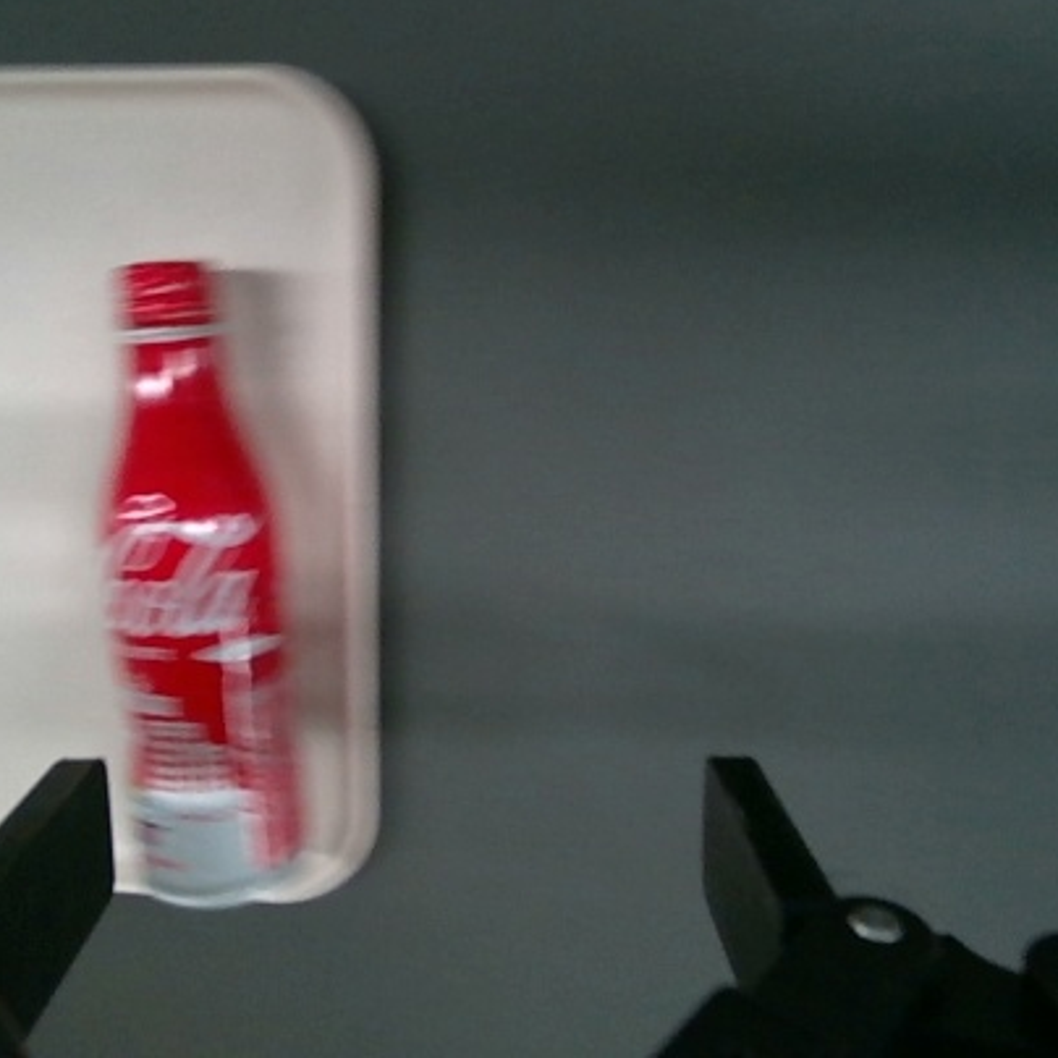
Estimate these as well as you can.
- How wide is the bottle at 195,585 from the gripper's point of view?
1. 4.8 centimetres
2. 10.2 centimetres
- 1. 4.8 centimetres
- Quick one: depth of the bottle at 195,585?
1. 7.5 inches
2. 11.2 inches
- 2. 11.2 inches
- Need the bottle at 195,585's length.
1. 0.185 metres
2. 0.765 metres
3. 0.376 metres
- 1. 0.185 metres
